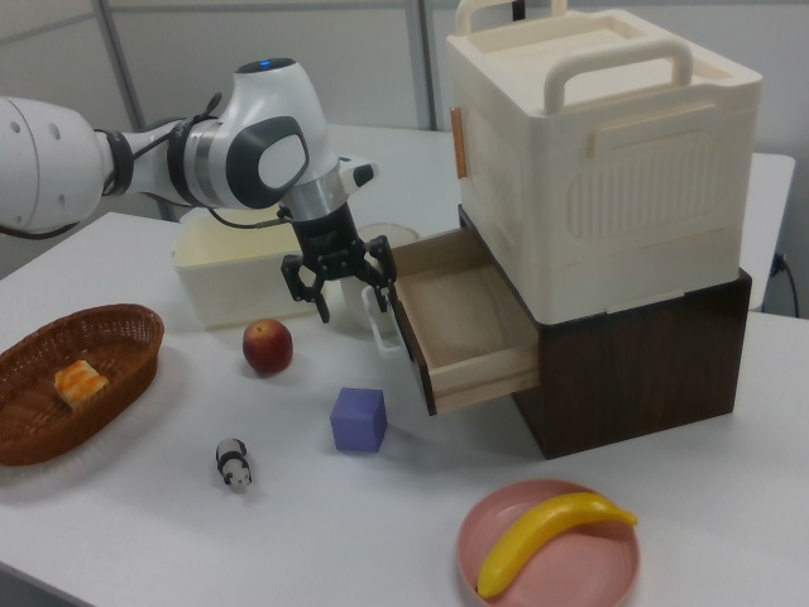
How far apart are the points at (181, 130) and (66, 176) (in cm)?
23.8
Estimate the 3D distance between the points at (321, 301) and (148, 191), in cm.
28.0
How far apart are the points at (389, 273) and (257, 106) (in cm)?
28.2
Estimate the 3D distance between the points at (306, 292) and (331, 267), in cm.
5.8
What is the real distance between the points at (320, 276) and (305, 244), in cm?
5.9
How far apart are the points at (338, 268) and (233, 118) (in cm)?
25.4
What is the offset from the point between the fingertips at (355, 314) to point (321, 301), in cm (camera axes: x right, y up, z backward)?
-4.5, 1.7, 1.3
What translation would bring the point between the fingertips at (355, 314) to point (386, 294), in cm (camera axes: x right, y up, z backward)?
4.2, 2.7, 2.6
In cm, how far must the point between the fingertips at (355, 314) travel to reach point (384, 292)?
5.8
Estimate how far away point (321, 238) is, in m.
0.927
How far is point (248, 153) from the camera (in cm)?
77.7
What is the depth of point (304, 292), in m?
1.012
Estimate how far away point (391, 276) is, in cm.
98.6
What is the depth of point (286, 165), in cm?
81.0
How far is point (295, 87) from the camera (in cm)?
82.8
